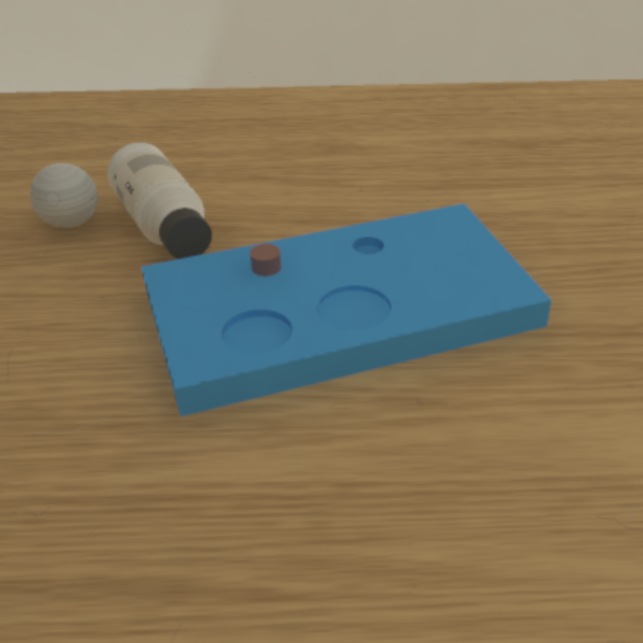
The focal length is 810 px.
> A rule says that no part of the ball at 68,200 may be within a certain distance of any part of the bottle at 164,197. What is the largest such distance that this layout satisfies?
11 mm.
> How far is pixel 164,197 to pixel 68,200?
70 mm.
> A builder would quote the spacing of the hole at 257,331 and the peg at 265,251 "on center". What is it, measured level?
60 mm.
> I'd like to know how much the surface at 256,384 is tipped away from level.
90°.
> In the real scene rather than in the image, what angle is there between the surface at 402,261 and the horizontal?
0°.
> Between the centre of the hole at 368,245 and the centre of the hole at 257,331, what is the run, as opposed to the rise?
103 mm.
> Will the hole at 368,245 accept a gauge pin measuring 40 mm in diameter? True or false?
False.
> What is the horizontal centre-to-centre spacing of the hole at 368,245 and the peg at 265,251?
65 mm.
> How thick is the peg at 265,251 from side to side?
18 mm.
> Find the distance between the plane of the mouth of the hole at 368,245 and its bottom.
6 mm.
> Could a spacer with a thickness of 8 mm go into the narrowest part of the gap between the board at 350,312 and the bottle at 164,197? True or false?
True.
